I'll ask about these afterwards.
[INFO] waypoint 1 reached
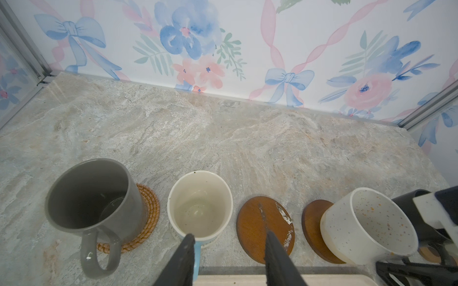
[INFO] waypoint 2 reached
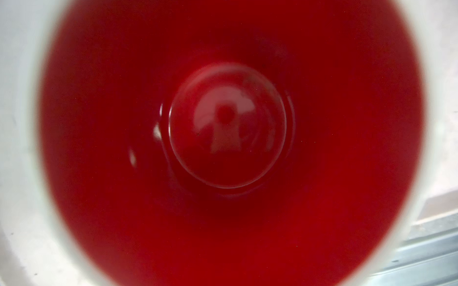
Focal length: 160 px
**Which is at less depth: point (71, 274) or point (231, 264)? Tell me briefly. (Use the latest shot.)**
Point (231, 264).

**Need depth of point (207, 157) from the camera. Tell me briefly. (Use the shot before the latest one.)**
Close to 37.5 cm.

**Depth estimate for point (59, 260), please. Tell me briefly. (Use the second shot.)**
12.6 cm, roughly.

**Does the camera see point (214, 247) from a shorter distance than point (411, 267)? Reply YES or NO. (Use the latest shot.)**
YES.

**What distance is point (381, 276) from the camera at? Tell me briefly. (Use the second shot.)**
Estimated at 14.4 cm.

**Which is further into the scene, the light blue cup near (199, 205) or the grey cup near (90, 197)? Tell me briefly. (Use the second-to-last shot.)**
The light blue cup.

